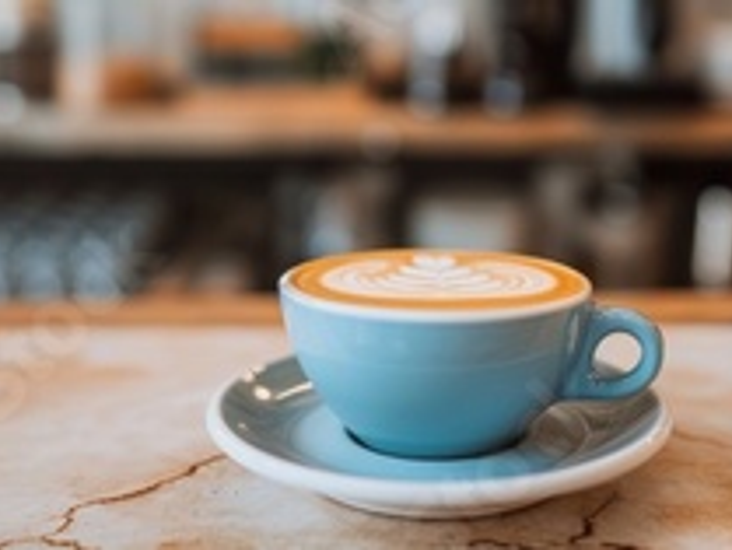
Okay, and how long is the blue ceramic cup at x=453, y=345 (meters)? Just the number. 0.138
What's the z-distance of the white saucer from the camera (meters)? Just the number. 0.656
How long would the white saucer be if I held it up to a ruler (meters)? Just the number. 0.166
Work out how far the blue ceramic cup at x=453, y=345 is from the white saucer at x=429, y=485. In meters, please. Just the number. 0.051
